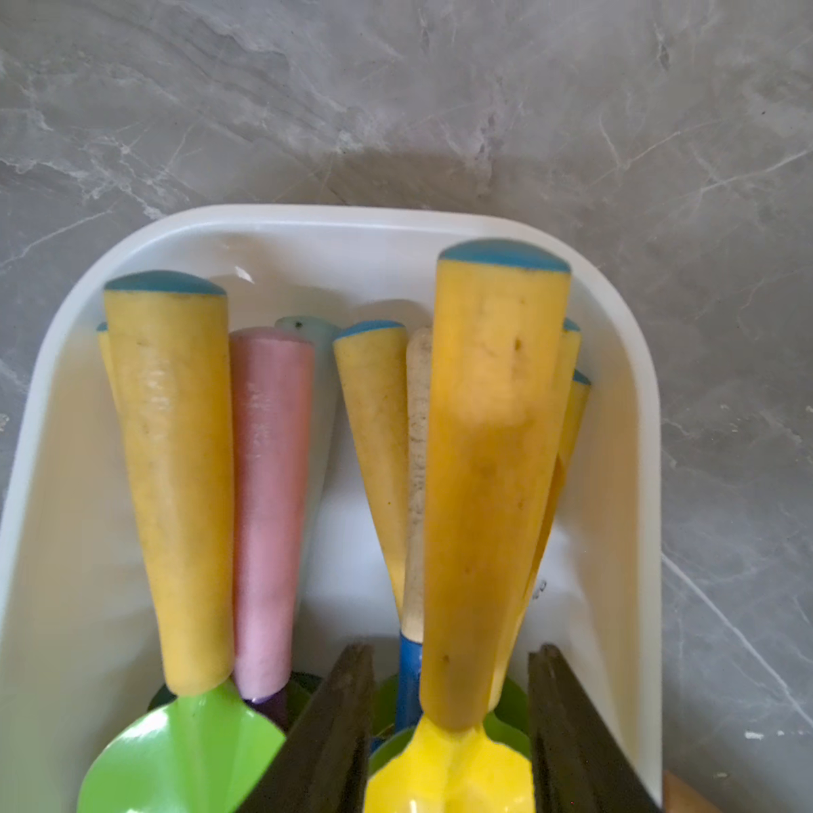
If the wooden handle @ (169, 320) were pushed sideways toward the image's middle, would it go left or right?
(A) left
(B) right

B

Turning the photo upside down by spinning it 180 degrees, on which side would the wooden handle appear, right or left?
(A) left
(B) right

B

